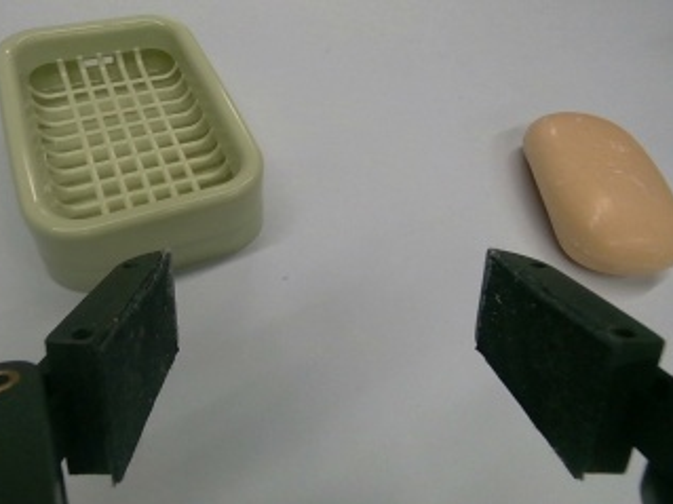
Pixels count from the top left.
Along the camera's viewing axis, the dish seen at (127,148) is 19 cm out.
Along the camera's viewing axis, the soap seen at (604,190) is 19 cm out.
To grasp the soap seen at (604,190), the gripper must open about 5 cm.
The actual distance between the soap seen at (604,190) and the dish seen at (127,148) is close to 20 cm.
